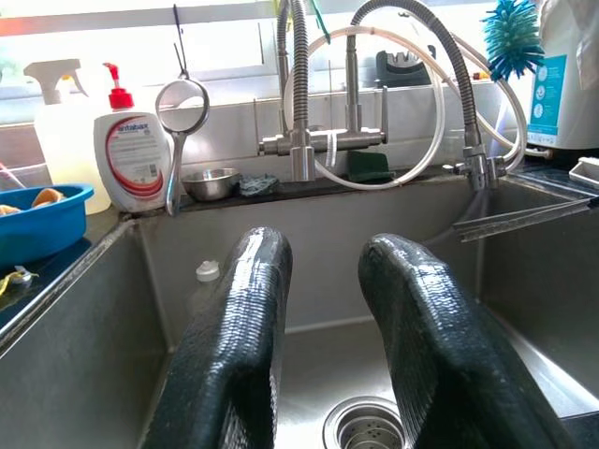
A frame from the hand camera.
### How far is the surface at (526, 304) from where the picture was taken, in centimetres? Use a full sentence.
The distance from the camera to the surface at (526, 304) is 51.0 centimetres.

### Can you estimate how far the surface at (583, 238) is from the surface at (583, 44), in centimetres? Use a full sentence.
The vector from the surface at (583, 44) to the surface at (583, 238) has a length of 23.2 centimetres.

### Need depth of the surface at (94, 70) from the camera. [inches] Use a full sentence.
The camera is separated from the surface at (94, 70) by 18.9 inches.

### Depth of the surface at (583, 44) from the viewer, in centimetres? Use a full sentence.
Along the camera's viewing axis, the surface at (583, 44) is 44.1 centimetres out.

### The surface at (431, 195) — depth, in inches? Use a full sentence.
The surface at (431, 195) is at a depth of 22.1 inches.

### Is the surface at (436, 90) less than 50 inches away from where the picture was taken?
yes

